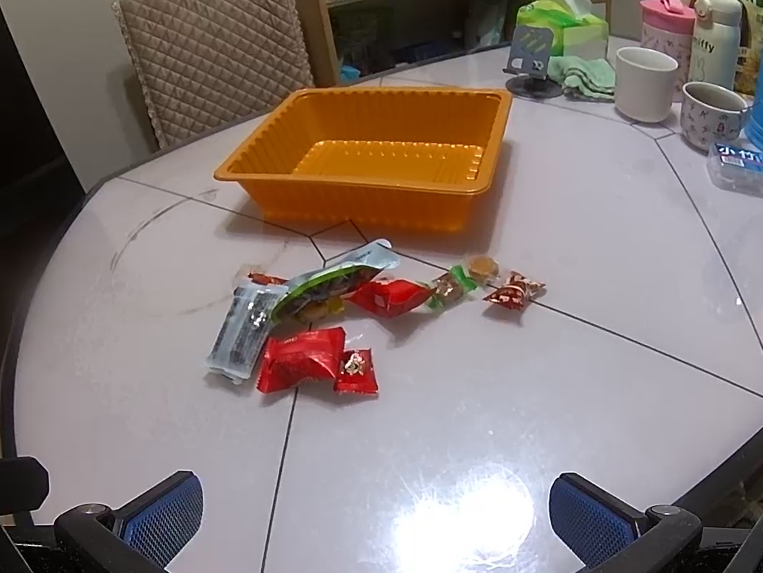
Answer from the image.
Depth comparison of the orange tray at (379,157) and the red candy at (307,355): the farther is the orange tray.
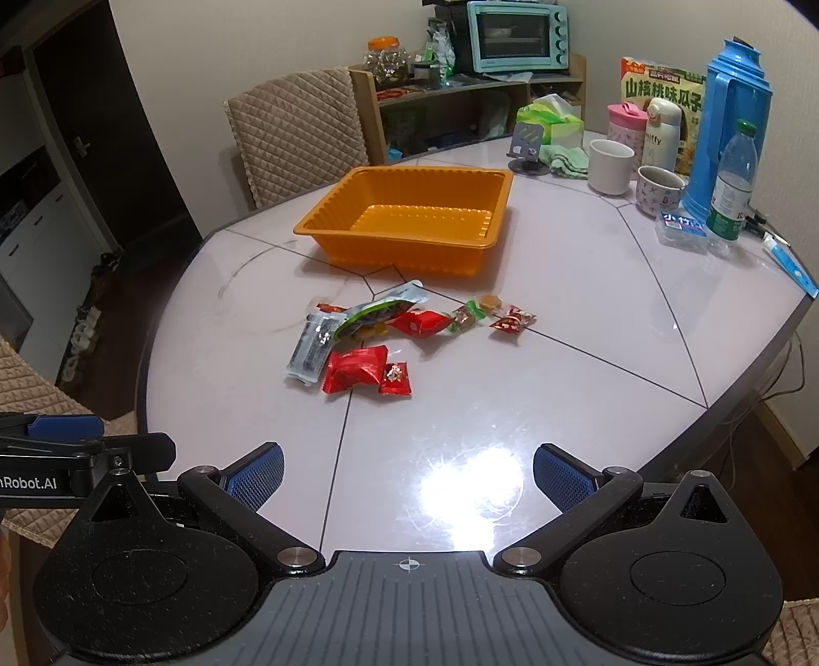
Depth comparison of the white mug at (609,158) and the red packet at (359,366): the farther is the white mug.
